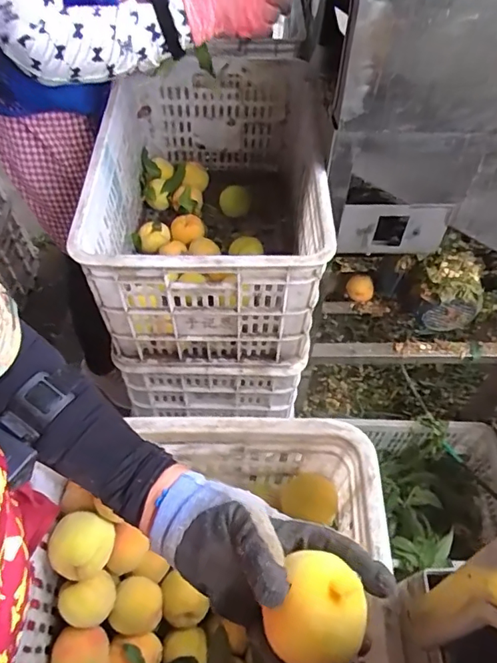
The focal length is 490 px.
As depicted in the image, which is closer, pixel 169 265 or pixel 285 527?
pixel 285 527

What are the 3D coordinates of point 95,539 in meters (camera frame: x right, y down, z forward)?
(-0.157, 0.213, 0.508)

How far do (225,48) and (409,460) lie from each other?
1166mm

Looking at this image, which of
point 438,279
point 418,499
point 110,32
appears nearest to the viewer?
point 110,32

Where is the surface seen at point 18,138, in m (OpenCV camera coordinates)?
(-0.391, -0.329, 0.843)

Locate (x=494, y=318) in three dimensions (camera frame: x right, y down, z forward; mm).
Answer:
(641, -34, 1288)

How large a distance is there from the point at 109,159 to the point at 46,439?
0.54 m

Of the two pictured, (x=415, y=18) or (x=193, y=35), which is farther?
(x=193, y=35)

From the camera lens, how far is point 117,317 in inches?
29.62

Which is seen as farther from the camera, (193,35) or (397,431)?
(397,431)

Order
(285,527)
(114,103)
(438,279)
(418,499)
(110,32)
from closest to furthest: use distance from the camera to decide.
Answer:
(285,527) → (110,32) → (114,103) → (438,279) → (418,499)

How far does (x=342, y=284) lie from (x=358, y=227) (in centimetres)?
45.9

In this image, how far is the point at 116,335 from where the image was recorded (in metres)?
0.79

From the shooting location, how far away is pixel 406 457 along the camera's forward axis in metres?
1.49

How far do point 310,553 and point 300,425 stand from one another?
18.5cm

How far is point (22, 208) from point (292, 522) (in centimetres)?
137.1

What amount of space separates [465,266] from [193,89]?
2.304 feet

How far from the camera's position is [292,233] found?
1.10m

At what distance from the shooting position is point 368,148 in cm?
73.2

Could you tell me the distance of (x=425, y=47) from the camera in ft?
1.98

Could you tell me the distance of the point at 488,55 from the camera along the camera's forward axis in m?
0.61

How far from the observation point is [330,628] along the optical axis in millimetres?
303

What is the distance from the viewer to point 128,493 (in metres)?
0.39
